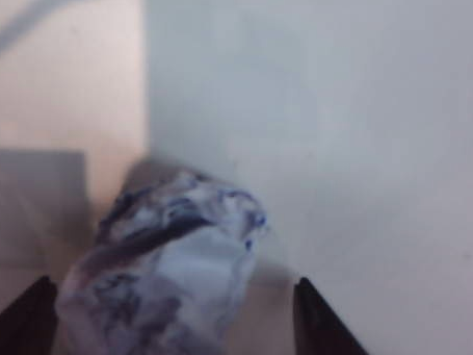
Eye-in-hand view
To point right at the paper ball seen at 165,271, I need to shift 0.1 cm left and 1.3 cm up.
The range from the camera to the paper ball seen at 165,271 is 8.4 cm.
